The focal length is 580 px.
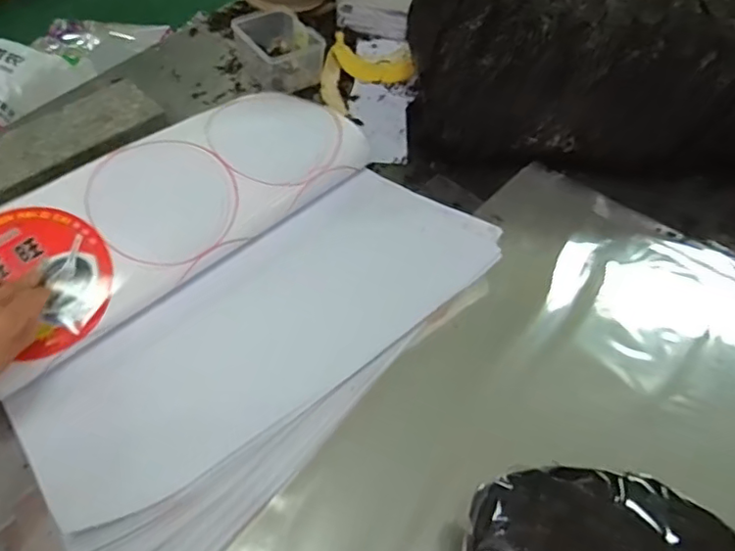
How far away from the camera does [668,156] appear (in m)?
0.651

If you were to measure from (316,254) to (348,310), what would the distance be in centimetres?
7.1

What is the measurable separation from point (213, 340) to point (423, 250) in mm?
227

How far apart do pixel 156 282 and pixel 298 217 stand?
0.545 ft

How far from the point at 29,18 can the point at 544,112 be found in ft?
7.798

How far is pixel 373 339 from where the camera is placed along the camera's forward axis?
1.759 feet

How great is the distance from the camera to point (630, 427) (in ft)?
1.703

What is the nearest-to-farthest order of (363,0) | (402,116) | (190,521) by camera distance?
(190,521) < (402,116) < (363,0)

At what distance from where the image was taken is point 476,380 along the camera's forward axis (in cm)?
51.7

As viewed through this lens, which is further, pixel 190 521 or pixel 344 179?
pixel 344 179

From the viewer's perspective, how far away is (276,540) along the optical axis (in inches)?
16.99

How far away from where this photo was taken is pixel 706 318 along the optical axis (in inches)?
23.05

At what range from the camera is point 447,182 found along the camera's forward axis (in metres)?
0.683

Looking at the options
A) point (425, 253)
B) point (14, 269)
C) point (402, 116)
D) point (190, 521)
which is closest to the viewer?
point (190, 521)

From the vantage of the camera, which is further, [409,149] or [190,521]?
[409,149]

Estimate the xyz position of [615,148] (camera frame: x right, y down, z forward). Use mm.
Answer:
(255, -136, 652)

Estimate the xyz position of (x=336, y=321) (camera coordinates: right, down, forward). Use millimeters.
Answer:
(-32, 43, 550)

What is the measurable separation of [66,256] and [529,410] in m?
0.420

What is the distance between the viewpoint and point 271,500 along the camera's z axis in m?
0.448

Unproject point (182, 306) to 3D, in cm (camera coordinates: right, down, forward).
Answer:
(-17.5, 2.9, 52.4)

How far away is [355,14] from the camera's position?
2.740 feet

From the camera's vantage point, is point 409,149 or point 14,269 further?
point 409,149

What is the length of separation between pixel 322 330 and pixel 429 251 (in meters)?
0.136
